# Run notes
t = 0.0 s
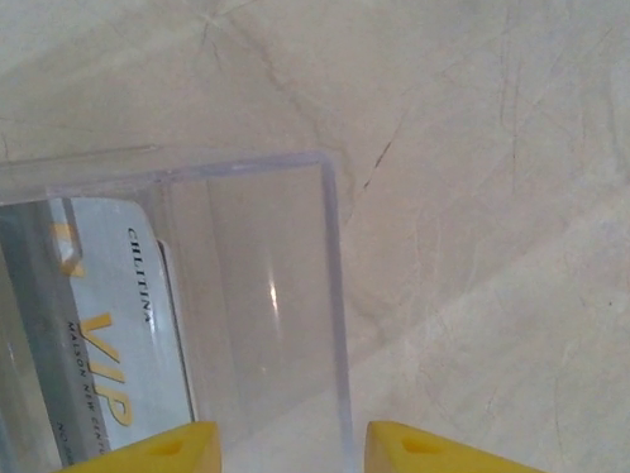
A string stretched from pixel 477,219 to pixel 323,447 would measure 10.4 cm.
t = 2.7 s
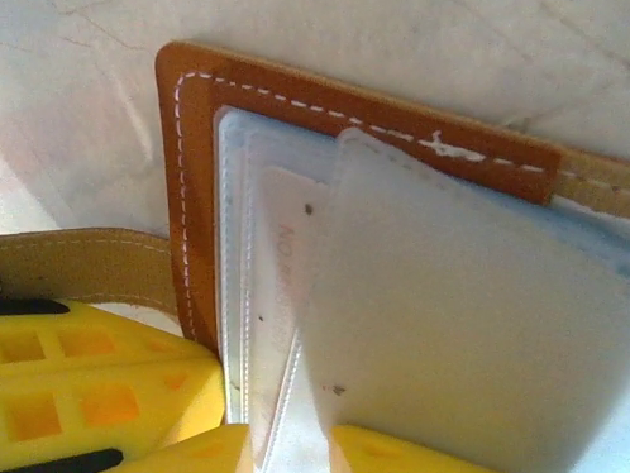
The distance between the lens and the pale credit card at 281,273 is 8.0 cm.
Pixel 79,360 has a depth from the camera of 9.1 cm.
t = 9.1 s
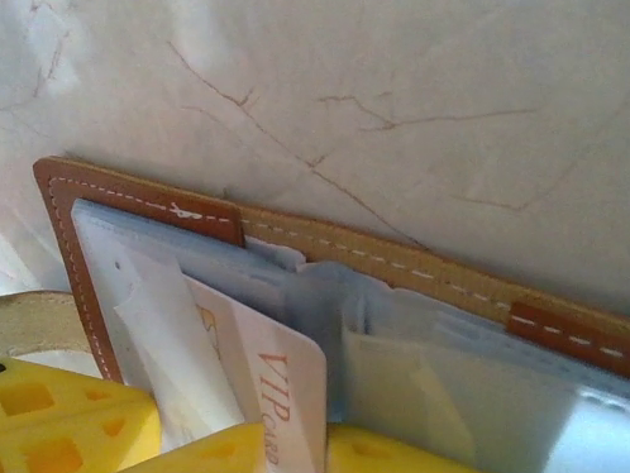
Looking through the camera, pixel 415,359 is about 7.2 cm away.
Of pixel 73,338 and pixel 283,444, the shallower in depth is pixel 283,444.
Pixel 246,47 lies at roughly 7.2 cm from the camera.
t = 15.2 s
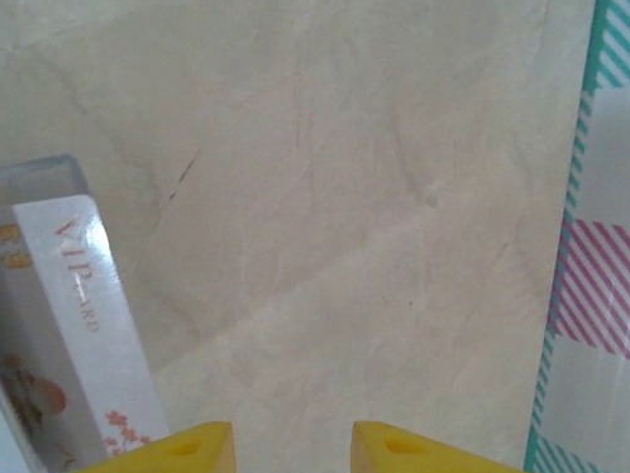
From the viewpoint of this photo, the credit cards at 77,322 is 12.6 cm away.
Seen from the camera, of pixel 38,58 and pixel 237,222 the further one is pixel 237,222.
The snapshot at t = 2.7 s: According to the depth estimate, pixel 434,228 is 6.2 cm from the camera.
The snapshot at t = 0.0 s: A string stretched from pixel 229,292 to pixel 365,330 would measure 5.4 cm.
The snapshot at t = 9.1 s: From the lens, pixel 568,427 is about 6.2 cm away.
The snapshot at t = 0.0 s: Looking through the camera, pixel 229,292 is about 15.6 cm away.
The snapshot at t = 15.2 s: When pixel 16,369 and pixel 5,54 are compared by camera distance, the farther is pixel 5,54.
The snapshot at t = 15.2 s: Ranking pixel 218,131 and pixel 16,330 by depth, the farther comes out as pixel 218,131.
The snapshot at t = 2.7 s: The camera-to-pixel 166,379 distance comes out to 9.5 cm.
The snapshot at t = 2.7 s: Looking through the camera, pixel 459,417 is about 7.2 cm away.
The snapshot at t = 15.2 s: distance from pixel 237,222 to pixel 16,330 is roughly 9.9 cm
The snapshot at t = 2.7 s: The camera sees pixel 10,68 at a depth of 10.3 cm.
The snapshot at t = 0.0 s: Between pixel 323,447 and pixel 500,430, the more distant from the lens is pixel 500,430.
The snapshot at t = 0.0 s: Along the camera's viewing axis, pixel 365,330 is 18.1 cm out.
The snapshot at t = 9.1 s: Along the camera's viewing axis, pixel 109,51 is 8.6 cm out.
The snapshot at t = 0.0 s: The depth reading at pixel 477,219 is 19.3 cm.
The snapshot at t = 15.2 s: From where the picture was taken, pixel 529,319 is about 34.1 cm away.
